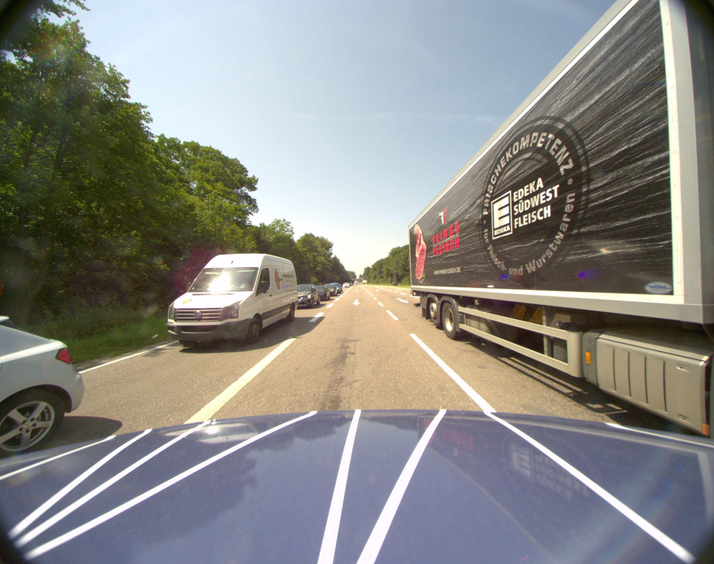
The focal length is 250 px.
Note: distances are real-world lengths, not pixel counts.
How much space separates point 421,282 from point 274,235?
35.7 m

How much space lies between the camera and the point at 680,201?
174cm

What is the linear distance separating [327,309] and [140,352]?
9.89m

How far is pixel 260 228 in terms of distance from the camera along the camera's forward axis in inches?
1630

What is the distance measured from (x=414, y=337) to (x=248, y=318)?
461 centimetres

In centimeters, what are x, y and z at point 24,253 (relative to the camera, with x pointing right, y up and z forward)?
(-1647, 156, 1235)

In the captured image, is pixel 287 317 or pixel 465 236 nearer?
pixel 465 236

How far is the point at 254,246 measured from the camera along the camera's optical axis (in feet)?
114

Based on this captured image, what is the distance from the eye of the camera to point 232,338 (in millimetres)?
5817

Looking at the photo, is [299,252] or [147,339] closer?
[147,339]

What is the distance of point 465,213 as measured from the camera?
4.96 metres

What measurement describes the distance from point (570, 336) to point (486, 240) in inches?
69.9

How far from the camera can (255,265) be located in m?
7.49

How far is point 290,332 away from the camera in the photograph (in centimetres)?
878

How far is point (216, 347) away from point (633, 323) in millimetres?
7027

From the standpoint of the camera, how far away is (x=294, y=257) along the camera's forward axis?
5485cm

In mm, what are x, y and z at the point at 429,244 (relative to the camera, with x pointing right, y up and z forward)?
(2141, 1222, 7519)

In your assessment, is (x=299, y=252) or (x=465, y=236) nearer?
(x=465, y=236)

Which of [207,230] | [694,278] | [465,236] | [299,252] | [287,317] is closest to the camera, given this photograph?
[694,278]

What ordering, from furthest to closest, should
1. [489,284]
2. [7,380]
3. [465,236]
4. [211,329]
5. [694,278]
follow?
[211,329], [465,236], [489,284], [7,380], [694,278]

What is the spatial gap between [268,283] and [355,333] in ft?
10.4

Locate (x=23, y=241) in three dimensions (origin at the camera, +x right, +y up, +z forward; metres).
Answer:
(-16.44, 2.12, 12.30)

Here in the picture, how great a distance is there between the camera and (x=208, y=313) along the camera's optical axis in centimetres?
575
